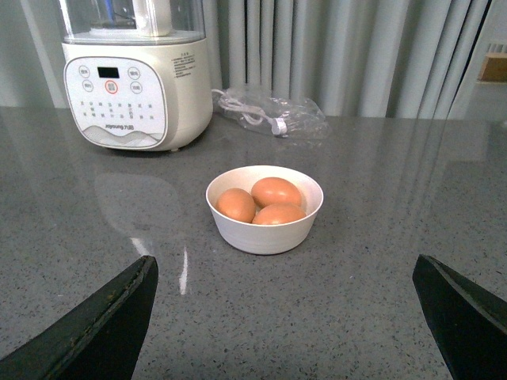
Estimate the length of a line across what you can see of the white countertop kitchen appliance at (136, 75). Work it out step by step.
Actual size ≈ 21.0 cm
Edge pixels: (64, 75), (208, 75)
Size in the image = 208 - 64 = 144 px
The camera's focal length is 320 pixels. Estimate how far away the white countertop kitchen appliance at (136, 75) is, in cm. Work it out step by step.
Depth = focal length × actual size / size in the image = 320 × 21.0 / 144 = 46.7 cm
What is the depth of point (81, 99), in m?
0.452
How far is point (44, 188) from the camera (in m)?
0.416
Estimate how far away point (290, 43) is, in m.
0.638
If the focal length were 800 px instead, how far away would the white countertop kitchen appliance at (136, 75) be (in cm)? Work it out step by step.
Depth = focal length × actual size / size in the image = 800 × 21.0 / 144 = 116.7 cm
